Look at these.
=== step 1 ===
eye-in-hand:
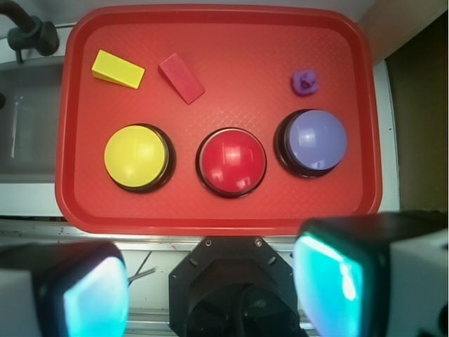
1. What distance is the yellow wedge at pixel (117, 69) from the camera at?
286 millimeters
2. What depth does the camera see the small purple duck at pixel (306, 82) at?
286 millimeters
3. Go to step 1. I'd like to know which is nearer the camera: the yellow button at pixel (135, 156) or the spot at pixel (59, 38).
the yellow button at pixel (135, 156)
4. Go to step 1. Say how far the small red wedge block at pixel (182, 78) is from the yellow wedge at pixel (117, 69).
83 millimeters
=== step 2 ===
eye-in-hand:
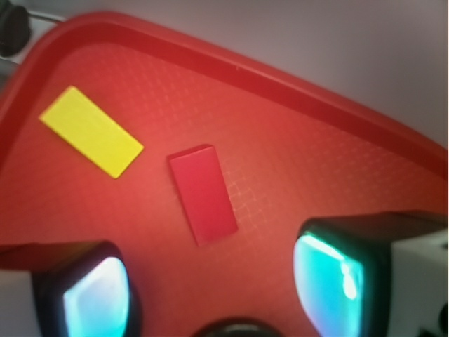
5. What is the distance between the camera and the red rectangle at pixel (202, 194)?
143 millimeters
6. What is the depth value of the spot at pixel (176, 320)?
142 millimeters
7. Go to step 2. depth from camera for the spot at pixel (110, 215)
150 millimeters
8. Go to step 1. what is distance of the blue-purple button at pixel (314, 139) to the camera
258 millimeters
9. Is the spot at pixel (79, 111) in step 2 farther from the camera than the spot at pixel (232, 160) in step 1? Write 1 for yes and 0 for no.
0
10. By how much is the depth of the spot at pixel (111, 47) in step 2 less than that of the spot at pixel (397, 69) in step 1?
125 millimeters
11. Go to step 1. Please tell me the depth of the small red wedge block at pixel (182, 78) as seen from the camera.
286 millimeters
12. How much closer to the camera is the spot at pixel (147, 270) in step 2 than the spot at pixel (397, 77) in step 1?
149 millimeters
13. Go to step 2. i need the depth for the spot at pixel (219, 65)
162 millimeters
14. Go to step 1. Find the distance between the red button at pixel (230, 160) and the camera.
261 millimeters
